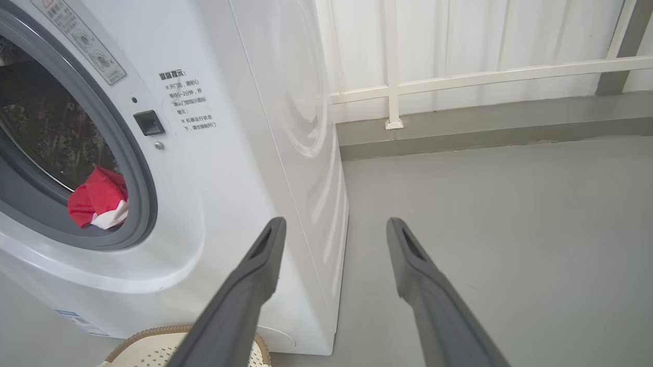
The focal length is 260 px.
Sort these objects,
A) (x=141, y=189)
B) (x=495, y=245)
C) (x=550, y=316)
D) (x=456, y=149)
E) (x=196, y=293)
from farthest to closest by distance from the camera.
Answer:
1. (x=456, y=149)
2. (x=495, y=245)
3. (x=550, y=316)
4. (x=196, y=293)
5. (x=141, y=189)

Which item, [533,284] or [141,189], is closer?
[141,189]

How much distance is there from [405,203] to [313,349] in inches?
19.04

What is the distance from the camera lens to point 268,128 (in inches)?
10.30

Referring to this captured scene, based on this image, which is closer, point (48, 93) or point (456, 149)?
point (48, 93)

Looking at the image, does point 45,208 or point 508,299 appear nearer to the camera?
point 45,208

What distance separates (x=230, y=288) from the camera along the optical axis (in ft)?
0.236

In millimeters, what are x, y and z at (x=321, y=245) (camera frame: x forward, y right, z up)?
(438, -9, -107)

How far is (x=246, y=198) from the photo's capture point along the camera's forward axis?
254 mm

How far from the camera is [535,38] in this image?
2.921 feet

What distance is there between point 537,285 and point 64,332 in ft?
3.763

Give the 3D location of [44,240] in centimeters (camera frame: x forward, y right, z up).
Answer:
(39.4, -45.9, -9.3)

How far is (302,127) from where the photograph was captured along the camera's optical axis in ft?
1.216

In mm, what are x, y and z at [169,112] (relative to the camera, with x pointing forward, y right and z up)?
(209, -130, 59)

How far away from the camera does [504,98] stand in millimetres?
1055

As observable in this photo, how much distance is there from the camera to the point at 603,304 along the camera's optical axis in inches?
17.32

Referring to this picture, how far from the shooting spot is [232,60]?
205 mm

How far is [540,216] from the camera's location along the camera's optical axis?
24.96 inches

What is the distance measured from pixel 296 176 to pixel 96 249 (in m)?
0.341

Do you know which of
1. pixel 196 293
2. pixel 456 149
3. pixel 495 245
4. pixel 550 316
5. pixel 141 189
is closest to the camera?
pixel 141 189

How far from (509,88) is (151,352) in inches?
55.37

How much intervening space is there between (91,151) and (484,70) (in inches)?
49.39

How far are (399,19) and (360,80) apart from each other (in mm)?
248
